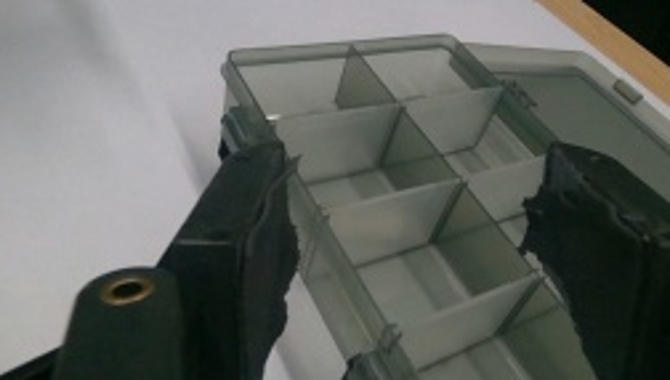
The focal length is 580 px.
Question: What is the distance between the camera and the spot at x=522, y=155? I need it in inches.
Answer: The camera is 11.1 in from the spot at x=522, y=155.

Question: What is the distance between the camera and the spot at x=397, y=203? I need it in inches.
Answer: The camera is 8.6 in from the spot at x=397, y=203.

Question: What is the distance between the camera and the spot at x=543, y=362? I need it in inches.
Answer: The camera is 8.3 in from the spot at x=543, y=362.

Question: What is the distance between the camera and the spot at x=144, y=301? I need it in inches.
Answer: The camera is 2.5 in from the spot at x=144, y=301.

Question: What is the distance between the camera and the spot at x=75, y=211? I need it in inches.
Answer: The camera is 9.2 in from the spot at x=75, y=211.

